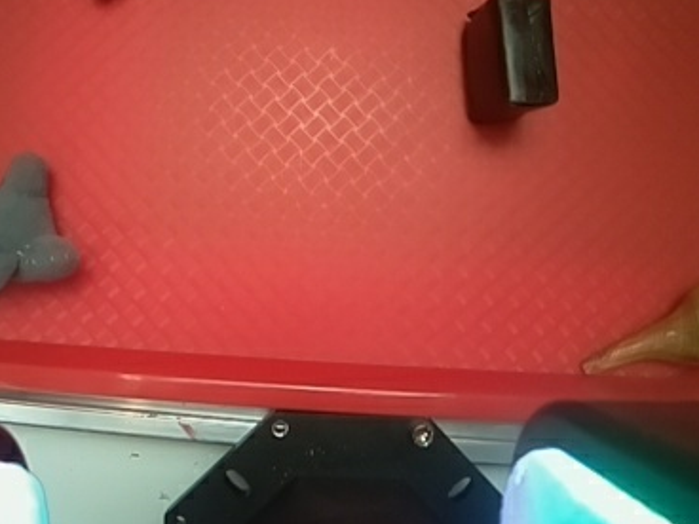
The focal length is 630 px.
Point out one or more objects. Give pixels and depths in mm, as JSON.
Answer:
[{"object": "black box", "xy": [513, 54], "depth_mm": 258}]

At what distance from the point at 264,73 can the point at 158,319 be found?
12.2cm

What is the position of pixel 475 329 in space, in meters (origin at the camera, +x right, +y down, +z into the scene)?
(0.057, 0.030, 0.293)

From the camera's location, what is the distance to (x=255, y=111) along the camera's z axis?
0.280m

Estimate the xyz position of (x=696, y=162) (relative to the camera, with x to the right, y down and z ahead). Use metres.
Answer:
(0.162, -0.046, 0.305)

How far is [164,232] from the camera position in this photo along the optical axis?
275 mm

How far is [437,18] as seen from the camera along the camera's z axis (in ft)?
0.954

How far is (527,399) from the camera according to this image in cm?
27.7

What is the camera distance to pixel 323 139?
0.285 meters

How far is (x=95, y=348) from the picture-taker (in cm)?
27.1

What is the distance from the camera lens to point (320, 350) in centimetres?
28.4

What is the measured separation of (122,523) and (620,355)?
0.777 feet

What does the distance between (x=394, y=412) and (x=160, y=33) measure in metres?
0.198

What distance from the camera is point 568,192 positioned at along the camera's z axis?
0.298 meters
